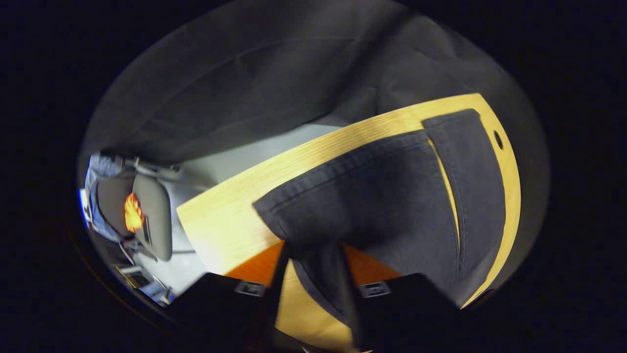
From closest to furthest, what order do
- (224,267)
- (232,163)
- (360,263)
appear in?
(360,263)
(224,267)
(232,163)

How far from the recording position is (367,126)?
0.153 m

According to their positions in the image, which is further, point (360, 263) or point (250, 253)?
point (250, 253)

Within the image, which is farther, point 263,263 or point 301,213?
point 301,213

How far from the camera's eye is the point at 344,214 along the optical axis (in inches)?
5.68

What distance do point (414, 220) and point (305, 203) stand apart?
4.81 inches

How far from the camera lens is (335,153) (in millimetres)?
152

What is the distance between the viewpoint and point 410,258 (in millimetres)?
137

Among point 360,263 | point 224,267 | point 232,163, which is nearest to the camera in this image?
point 360,263

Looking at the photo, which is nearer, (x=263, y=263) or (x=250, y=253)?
(x=263, y=263)

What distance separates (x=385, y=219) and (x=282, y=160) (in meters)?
0.125

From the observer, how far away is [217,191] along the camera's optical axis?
0.152m

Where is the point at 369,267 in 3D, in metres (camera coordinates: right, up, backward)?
(0.039, -0.068, -0.086)

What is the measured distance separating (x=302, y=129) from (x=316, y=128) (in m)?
0.086

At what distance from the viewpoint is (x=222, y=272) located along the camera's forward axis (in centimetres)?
14.2

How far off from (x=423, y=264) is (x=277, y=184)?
21.6cm

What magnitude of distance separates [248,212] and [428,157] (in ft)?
0.706

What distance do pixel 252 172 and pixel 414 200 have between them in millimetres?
178

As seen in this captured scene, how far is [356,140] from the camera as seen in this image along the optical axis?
0.499 feet

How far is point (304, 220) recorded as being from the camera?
14.4cm

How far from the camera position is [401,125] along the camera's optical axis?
0.153 m

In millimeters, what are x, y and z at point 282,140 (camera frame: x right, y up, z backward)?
(-190, 280, -950)

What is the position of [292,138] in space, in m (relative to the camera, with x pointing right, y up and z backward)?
(-0.127, 0.291, -0.945)
